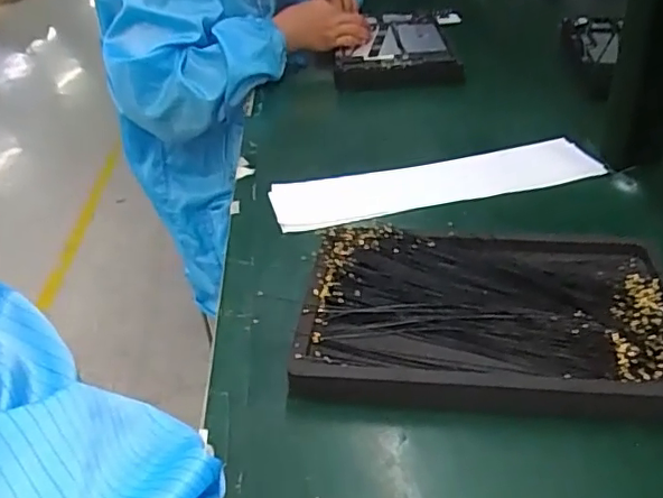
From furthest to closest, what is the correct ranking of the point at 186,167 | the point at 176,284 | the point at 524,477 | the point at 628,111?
the point at 176,284 > the point at 186,167 > the point at 628,111 > the point at 524,477

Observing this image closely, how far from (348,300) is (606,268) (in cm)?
18.1

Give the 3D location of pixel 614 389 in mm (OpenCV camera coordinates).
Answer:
(158, 79, 341)

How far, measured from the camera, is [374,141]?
734mm

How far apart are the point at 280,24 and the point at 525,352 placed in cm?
60.4

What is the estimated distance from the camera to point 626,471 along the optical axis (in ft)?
1.042

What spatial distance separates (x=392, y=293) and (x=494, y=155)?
0.803 ft

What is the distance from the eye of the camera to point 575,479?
0.319 meters

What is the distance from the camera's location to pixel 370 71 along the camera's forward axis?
78.2 centimetres

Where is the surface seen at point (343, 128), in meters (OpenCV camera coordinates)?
(0.015, -0.148, 0.765)

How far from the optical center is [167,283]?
217.8 cm

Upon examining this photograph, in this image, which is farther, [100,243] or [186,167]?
[100,243]

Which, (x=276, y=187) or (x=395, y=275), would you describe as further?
(x=276, y=187)

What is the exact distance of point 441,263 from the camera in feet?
1.467

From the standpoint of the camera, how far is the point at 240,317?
17.64 inches

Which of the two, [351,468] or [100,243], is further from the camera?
[100,243]

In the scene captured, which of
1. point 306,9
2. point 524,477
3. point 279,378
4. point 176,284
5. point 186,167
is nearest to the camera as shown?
point 524,477

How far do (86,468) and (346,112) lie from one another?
61.2cm

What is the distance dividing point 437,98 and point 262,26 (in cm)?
25.1

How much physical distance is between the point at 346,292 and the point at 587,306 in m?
0.159

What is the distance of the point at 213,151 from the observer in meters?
0.957

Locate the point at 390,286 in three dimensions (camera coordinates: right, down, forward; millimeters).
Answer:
(41, 26, 430)

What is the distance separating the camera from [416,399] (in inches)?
14.38
